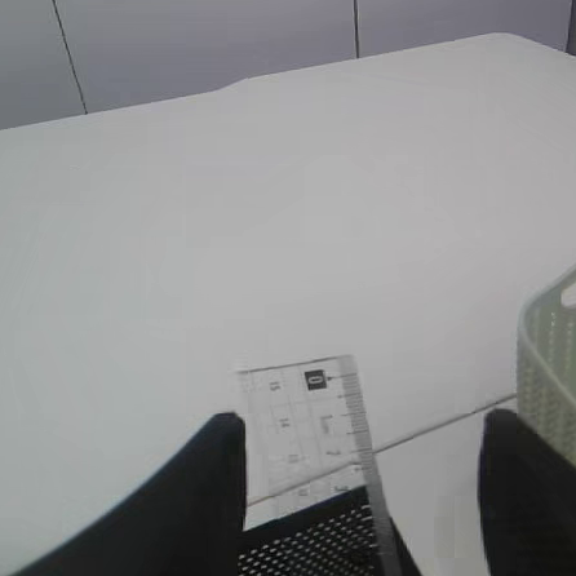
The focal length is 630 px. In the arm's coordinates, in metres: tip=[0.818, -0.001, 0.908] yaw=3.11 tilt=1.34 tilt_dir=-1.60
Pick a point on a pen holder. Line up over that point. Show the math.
Pen holder: at (313, 568)
Spot straight below the gripper: below the image
Gap right in the image ≈ -0.015 m
Gap up in the image ≈ 0.023 m
Image right, in the arm's axes = (cos(yaw), sin(yaw)) = (cos(3.11), sin(3.11)) = (-1.000, 0.032)
Image up, in the arm's axes = (-sin(yaw), cos(yaw)) = (-0.032, -1.000)
Move = gap right × image right + gap up × image up = -0.015 × (-1.000, 0.032) + 0.023 × (-0.032, -1.000) = (0.014, -0.023) m
Target = tip + move = (0.818, -0.001) + (0.014, -0.023) = (0.832, -0.024) m
Length of the move = √(0.014² + (-0.023)²) = 0.027 m
Already lined up (within 0.02 m)? 0.027 ≥ 0.02, so no
